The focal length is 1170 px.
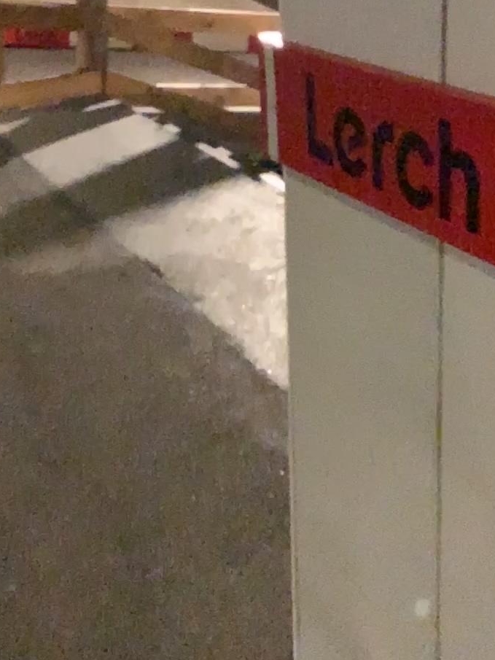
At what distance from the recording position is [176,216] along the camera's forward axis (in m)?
4.31

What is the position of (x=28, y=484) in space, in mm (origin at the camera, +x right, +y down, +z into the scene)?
(-473, 331, 2665)

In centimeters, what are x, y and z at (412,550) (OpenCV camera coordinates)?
(18, 24, 133)

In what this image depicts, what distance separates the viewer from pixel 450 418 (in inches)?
46.8

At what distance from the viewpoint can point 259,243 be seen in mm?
4016

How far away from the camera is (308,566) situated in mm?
1649

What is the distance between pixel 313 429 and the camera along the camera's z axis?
4.93 feet

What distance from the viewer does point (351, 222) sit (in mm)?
1287

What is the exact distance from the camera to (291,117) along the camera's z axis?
53.0 inches

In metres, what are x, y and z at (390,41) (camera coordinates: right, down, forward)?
(0.14, -0.29, 1.15)

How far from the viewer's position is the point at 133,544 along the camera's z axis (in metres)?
2.43

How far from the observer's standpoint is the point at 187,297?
11.8 feet

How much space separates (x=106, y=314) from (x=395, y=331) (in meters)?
2.32
